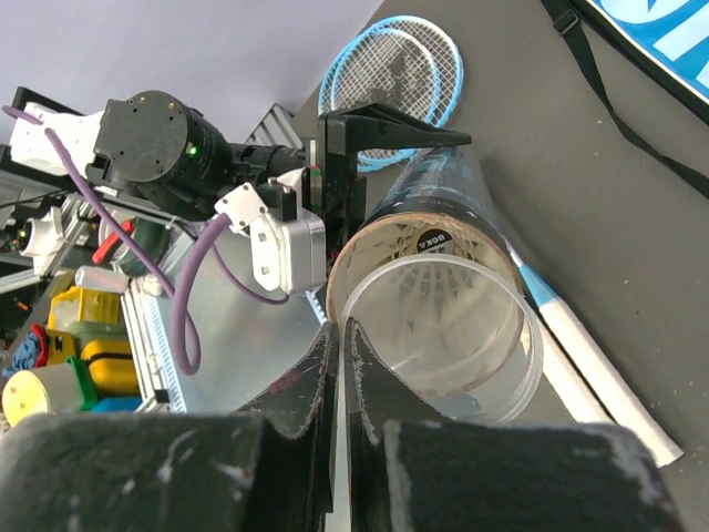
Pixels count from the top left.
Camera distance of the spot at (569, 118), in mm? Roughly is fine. Approx. 464 millimeters.
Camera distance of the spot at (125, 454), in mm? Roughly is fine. Approx. 32 millimeters.
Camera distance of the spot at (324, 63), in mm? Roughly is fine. Approx. 772 millimeters.
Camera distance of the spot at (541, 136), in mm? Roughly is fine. Approx. 480 millimeters.
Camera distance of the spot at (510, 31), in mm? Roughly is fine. Approx. 526 millimeters.
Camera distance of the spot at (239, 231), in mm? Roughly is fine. Approx. 221 millimeters.
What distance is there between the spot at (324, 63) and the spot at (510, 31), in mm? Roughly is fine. Approx. 355 millimeters.
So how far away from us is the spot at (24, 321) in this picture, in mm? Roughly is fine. Approx. 3007 millimeters.
